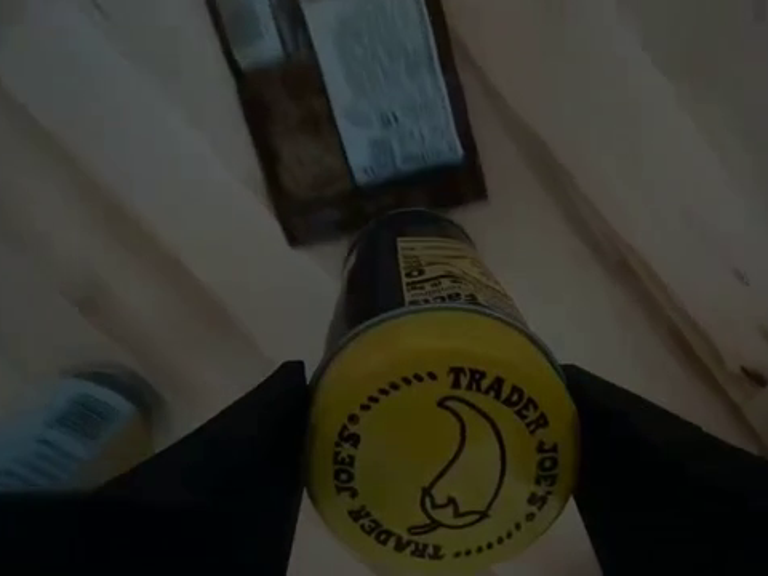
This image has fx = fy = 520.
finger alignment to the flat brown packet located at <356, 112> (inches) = left by 0.9 and up by 2.0
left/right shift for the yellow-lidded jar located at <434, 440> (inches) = left by 0.1
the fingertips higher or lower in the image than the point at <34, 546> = higher
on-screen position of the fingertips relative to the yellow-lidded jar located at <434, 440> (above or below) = above
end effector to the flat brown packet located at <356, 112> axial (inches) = 3.5
